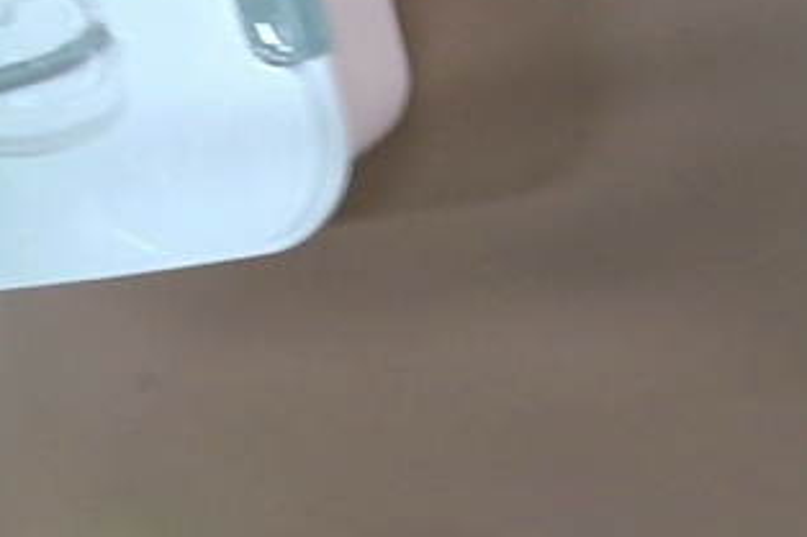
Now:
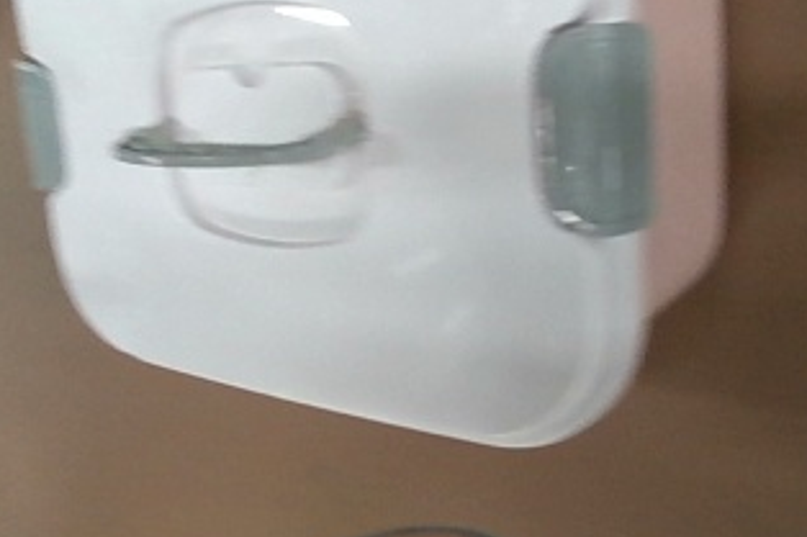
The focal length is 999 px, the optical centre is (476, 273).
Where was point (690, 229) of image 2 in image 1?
[377, 68]
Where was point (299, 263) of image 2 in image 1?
[79, 159]
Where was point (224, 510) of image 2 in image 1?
[68, 448]
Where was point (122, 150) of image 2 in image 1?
out of view
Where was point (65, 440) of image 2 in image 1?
out of view
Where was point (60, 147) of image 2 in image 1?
out of view
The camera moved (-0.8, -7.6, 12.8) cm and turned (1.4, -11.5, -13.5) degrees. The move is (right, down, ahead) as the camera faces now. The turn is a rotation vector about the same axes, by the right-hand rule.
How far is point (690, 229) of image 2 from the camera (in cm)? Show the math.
Match in image 1: (377, 68)
Lens distortion: small
With the camera's turn undone = (377, 68) rotated by (-1.4, 11.5, 13.5) degrees = (624, 98)
Shift in y = 98 - 229 = -131 px
Pixels from centre = 98 - 273 = -175 px
Depth = (focal length * move down - pixels from centre * move ahead) / shift = (999 * (-7.6) - (-175) * 12.8) / (-131) = (-7592.4 - (-2240)) / (-131) = -5352.4 / (-131) = 40.9 cm
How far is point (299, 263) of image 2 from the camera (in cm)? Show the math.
Match in image 1: (79, 159)
Lens distortion: small
With the camera's turn undone = (79, 159) rotated by (-1.4, 11.5, 13.5) degrees = (328, 127)
Shift in y = 127 - 263 = -136 px
Pixels from centre = 127 - 273 = -146 px
Depth = (focal length * move down - pixels from centre * move ahead) / shift = (999 * (-7.6) - (-146) * 12.8) / (-136) = (-7592.4 - (-1868.8)) / (-136) = -5723.6 / (-136) = 42.1 cm
